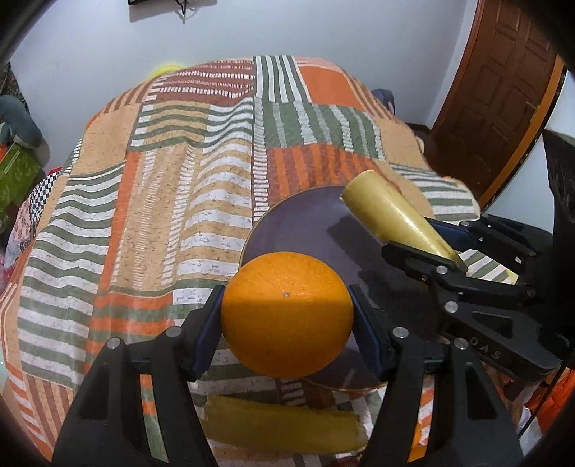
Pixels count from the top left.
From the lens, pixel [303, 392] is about 13 cm away.
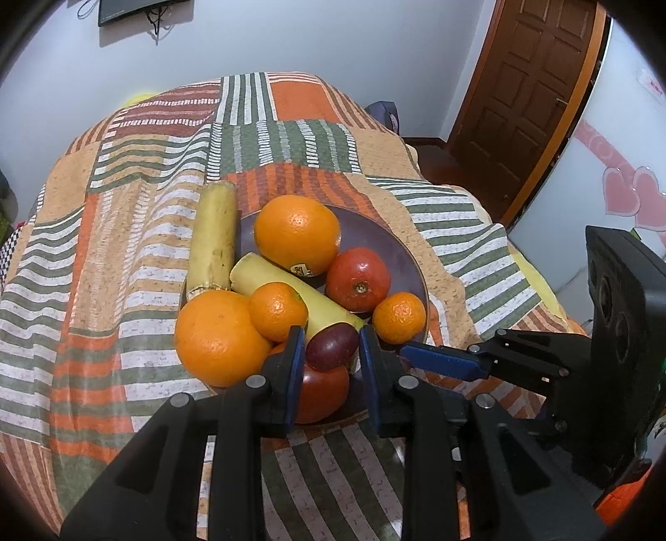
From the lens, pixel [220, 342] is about 13 cm away.
